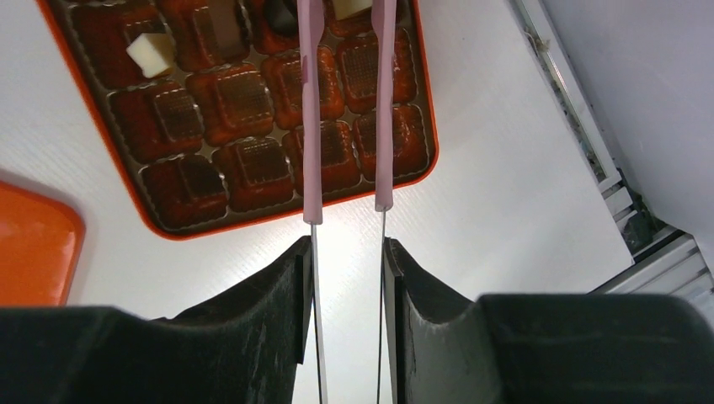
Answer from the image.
- If the cream cube at column 150, row 50 were turned to face toward the orange lid, which way would it face in the image, left or right?
[1] left
[2] right
- 1
- If the picture were mirrored vertically, on which side of the orange lid would the cream cube at column 150, row 50 show up, left or right?
[1] left
[2] right
- 2
